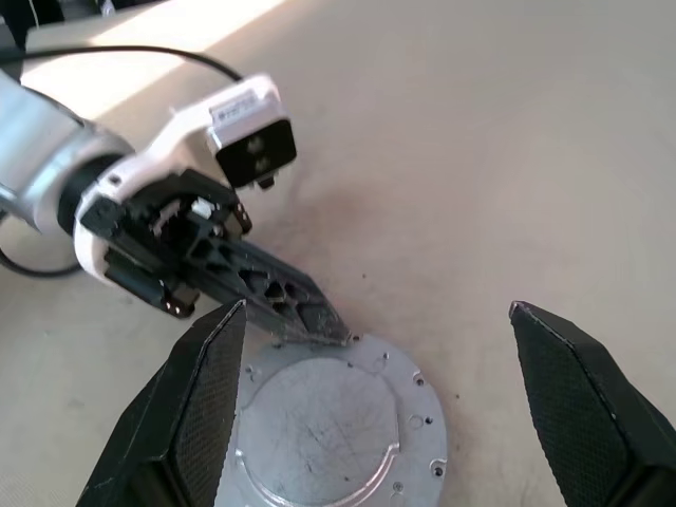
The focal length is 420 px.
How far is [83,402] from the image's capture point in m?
0.194

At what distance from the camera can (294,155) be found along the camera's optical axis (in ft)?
0.713

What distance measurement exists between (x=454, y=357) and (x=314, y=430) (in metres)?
0.074

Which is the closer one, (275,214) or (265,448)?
(265,448)

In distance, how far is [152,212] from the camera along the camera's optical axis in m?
0.169

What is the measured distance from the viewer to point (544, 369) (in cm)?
8.5

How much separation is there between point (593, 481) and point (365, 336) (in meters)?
0.125

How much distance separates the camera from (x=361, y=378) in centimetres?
17.4

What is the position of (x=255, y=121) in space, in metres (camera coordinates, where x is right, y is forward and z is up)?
(-0.035, 0.191, 0.059)

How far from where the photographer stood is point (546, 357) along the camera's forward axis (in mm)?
85

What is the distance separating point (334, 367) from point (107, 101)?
0.354m

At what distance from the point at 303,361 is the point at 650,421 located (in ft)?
0.439

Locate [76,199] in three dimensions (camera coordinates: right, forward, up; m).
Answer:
(-0.114, 0.185, 0.023)

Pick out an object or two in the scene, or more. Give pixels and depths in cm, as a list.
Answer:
- lid (322, 430): 16.5 cm

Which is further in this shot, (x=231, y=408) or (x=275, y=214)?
(x=275, y=214)

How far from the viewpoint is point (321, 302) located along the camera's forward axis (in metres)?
0.174

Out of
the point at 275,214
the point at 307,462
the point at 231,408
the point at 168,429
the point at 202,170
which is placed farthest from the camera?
the point at 275,214

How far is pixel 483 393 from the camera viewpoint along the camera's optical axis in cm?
18.3
